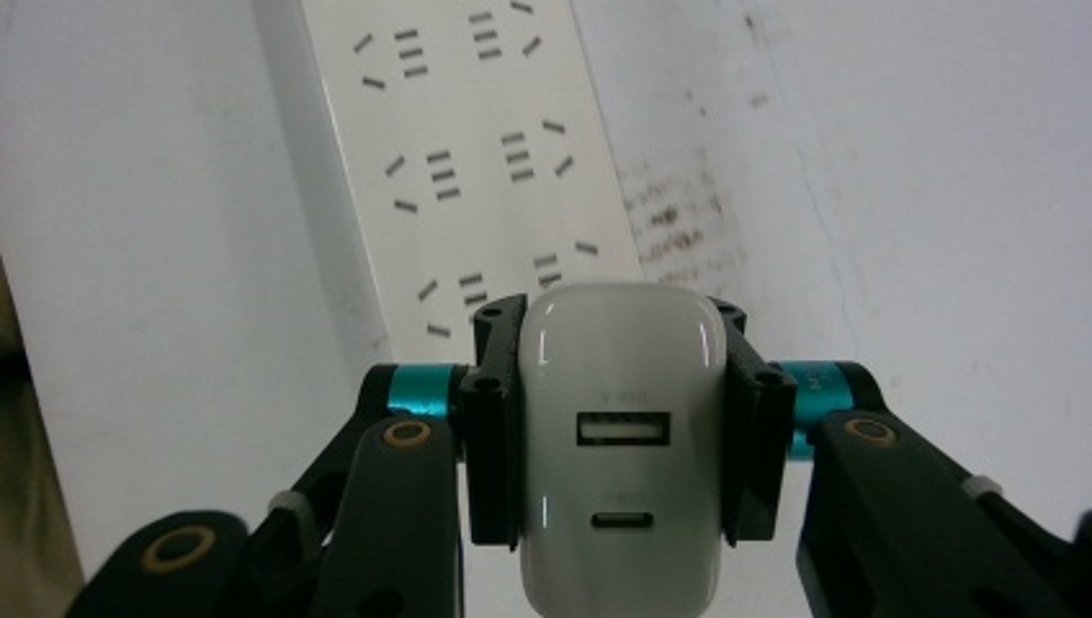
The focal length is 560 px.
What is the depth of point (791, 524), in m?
0.215
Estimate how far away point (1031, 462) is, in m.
0.223
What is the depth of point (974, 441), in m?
0.222
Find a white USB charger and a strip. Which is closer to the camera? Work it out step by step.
White USB charger: at (624, 439), depth: about 8.1 cm
Strip: at (477, 155), depth: about 18.4 cm
Compare the depths: 8.1 < 18.4
Closer to the camera: white USB charger
